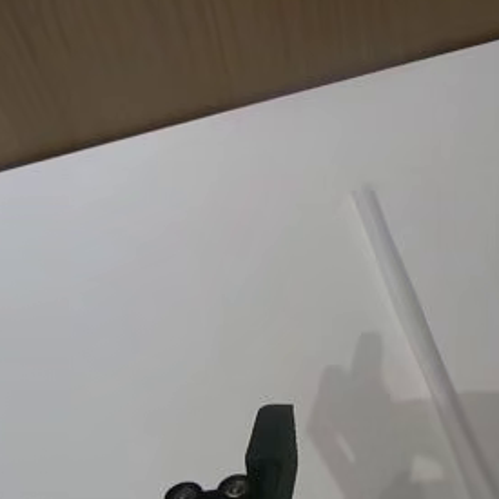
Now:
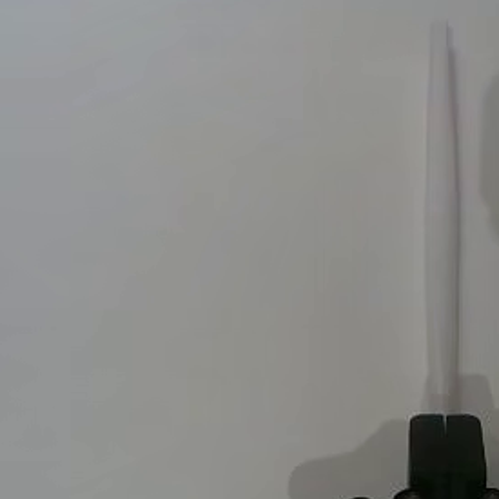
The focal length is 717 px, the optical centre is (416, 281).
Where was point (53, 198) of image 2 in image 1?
[124, 375]
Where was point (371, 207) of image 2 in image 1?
[384, 333]
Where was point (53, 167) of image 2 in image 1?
[120, 350]
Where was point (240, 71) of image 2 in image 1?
[257, 238]
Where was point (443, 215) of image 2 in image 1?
[445, 327]
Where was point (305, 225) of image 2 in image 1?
[332, 359]
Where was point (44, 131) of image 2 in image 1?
[107, 321]
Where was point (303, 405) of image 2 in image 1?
out of view
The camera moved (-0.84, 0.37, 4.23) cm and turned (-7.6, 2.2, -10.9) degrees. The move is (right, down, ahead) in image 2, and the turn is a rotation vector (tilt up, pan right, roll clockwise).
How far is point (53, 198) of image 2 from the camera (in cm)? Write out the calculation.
Same point in image 1: (124, 375)
Lens distortion: small
With the camera's turn undone = (124, 375) rotated by (7.6, -2.2, 10.9) degrees = (89, 221)
Shift in x = 89 - 53 = 36 px
Pixels from centre = 89 - 416 = -327 px
Depth = (focal length · move right - pixels from centre · move ahead) / shift = (717 · (-0.84) - (-327) · 4.23) / 36 = (-602.28 - (-1383.21)) / 36 = 780.93 / 36 = 21.7 cm
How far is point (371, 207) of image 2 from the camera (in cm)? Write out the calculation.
Same point in image 1: (384, 333)
Lens distortion: small
With the camera's turn undone = (384, 333) rotated by (7.6, -2.2, 10.9) degrees = (356, 229)
Shift in y = 229 - 207 = 22 px
Pixels from centre = 229 - 281 = -52 px
Depth = (focal length · move down - pixels from centre · move ahead) / shift = (717 · 0.37 - (-52) · 4.23) / 22 = (265.29 - (-219.96)) / 22 = 485.25 / 22 = 22.1 cm
